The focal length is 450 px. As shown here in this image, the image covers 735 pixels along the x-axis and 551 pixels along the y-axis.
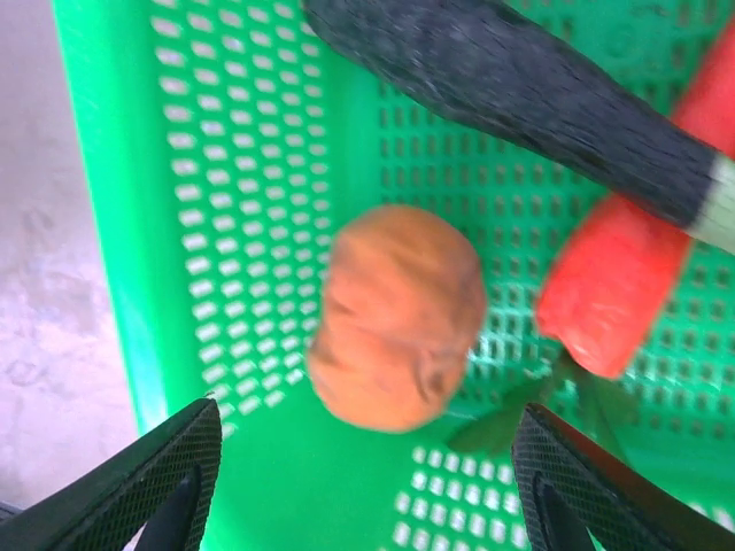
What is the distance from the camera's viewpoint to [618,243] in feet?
0.43

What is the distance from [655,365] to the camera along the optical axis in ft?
0.55

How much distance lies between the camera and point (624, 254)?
13.0cm

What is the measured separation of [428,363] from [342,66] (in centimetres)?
11.9

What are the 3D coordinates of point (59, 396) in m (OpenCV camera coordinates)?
(-0.221, 0.090, 0.325)

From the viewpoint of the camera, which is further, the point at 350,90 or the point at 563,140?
the point at 350,90

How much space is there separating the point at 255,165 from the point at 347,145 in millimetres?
47

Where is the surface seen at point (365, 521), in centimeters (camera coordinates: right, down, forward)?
(0.0, 9.4, 16.9)

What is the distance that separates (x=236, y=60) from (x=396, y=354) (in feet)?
0.34

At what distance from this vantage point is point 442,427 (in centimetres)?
19.8

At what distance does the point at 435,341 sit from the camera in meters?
0.14

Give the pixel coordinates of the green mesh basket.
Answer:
[138, 172]

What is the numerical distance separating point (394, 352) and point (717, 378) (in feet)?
0.40

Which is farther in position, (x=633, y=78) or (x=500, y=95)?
(x=633, y=78)

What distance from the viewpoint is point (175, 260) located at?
0.13 metres

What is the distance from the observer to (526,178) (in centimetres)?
16.8

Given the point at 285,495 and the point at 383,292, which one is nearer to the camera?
the point at 383,292

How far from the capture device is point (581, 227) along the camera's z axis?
14.0 centimetres
